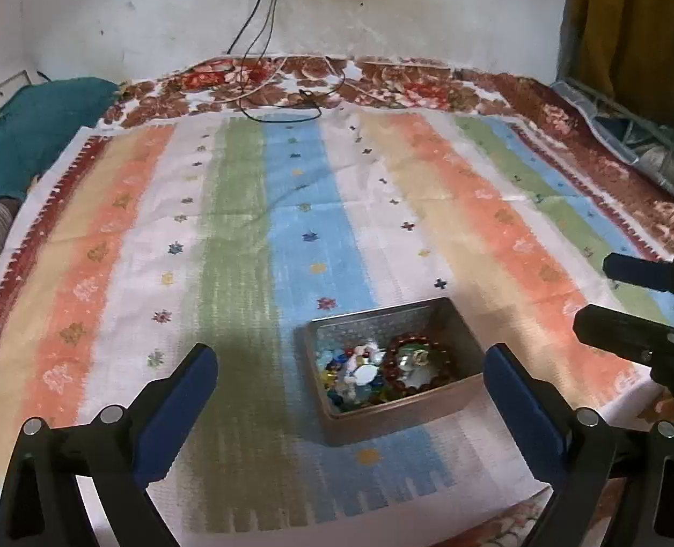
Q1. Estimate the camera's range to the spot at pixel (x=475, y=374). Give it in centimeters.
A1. 26.2 centimeters, roughly.

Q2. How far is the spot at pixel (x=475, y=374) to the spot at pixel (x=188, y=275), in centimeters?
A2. It's about 33.7 centimeters.

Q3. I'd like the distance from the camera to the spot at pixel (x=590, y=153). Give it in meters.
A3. About 0.812 meters from the camera.

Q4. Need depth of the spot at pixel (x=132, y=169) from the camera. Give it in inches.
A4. About 21.4 inches.

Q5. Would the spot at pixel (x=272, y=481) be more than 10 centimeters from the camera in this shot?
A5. yes

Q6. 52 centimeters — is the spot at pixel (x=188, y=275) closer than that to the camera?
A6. yes

